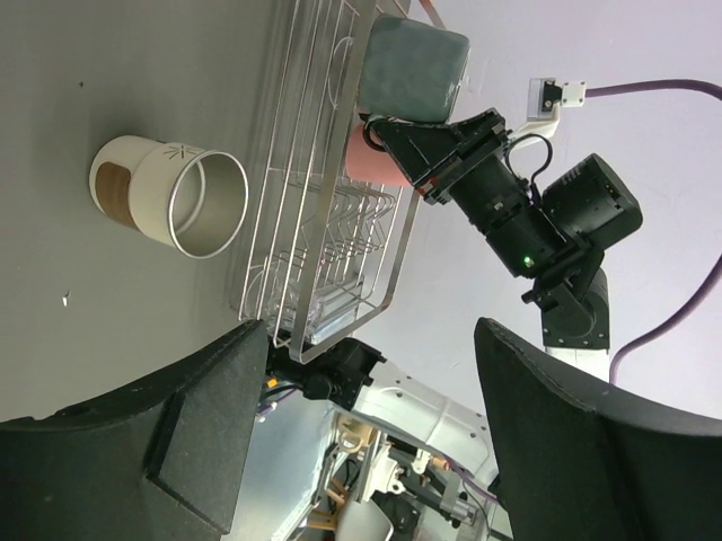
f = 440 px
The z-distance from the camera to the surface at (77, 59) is 27.2 cm.
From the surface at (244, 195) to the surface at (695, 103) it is 67.8 cm.
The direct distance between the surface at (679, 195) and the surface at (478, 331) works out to 70.5 cm.
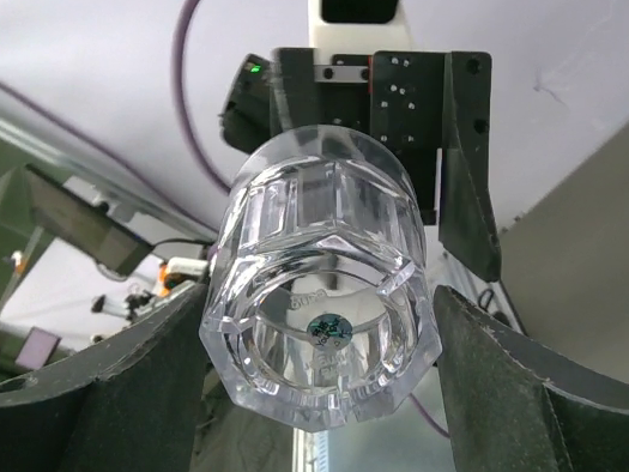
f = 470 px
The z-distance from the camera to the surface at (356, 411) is 13.3 cm.
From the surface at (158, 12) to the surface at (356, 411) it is 67.8 cm.
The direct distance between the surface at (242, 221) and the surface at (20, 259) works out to 394.4 cm.
